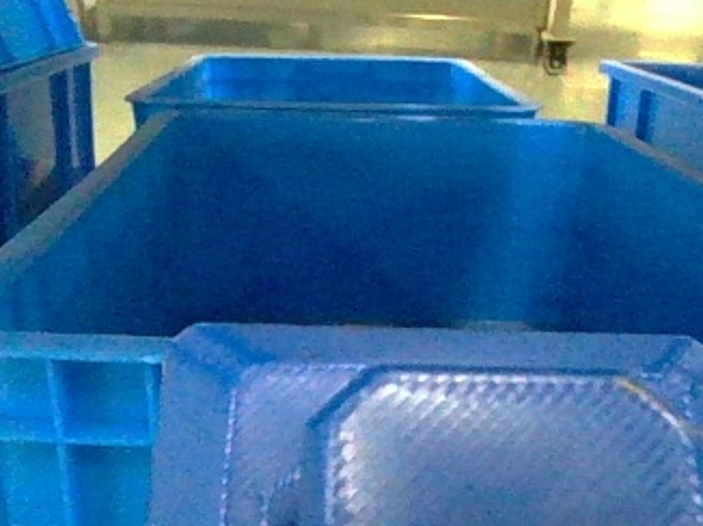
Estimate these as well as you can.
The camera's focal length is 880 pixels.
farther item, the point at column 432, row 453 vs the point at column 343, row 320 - the point at column 343, row 320
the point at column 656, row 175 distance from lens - 50.5 cm
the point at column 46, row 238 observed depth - 31.9 cm
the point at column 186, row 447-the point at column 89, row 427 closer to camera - the point at column 186, row 447
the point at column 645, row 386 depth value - 6.6 cm
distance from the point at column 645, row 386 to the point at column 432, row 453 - 1.7 cm
